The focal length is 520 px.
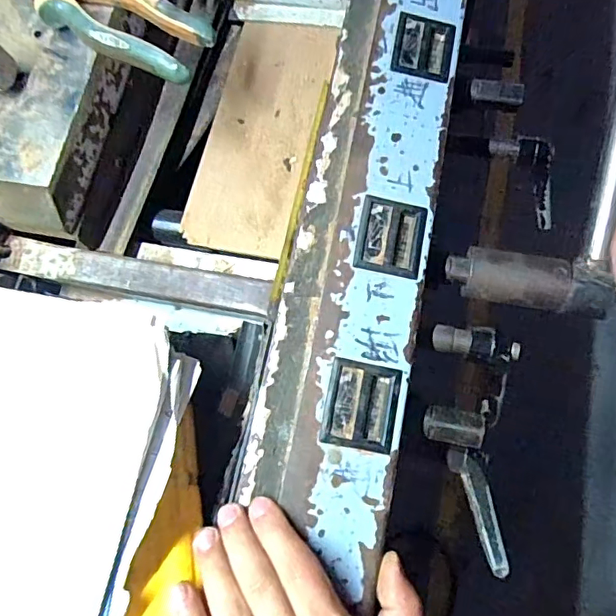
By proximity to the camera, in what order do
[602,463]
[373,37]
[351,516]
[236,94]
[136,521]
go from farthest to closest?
[602,463], [236,94], [373,37], [351,516], [136,521]

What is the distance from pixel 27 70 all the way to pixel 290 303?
0.874ft

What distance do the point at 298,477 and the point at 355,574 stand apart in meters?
0.068

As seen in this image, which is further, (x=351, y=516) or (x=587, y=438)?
(x=587, y=438)

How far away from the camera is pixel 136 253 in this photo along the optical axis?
44.2 cm

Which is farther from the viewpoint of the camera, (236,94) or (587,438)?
(587,438)

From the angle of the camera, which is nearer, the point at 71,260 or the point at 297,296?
the point at 297,296

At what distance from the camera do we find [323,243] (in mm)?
383

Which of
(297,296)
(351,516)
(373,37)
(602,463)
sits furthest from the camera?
(602,463)

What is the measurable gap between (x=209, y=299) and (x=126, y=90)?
0.195 meters

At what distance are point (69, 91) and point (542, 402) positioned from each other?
1.163m

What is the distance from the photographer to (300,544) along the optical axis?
0.320m

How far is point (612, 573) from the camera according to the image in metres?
1.061

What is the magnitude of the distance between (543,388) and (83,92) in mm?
1149

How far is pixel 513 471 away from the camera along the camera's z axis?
122.4cm

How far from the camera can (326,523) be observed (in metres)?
0.335

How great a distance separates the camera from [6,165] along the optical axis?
0.376 m

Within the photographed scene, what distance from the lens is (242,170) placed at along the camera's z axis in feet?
1.440

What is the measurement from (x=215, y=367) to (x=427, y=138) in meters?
0.239

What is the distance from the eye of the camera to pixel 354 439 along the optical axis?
1.129 feet

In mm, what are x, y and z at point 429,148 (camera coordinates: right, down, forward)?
(94, -124, 392)

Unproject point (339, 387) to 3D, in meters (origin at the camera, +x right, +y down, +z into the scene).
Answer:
(0.021, 0.054, 0.352)

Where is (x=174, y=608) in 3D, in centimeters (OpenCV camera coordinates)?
(-7.4, 16.7, 29.8)
